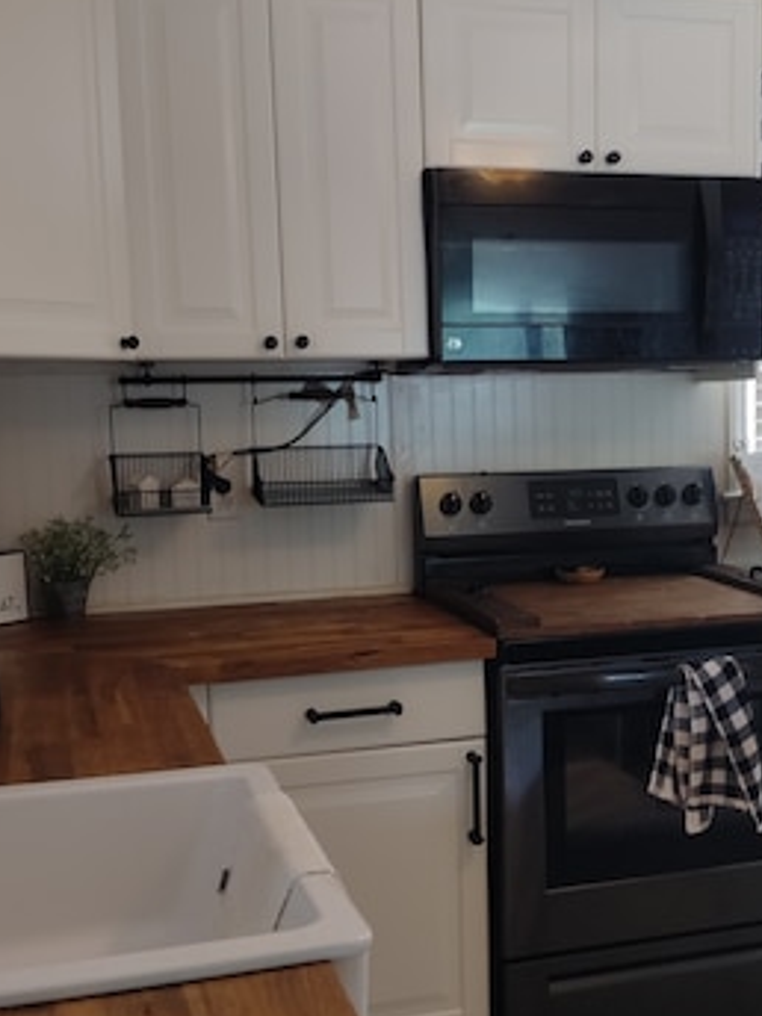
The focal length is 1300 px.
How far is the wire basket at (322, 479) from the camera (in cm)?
290.6
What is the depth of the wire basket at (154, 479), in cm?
280.5
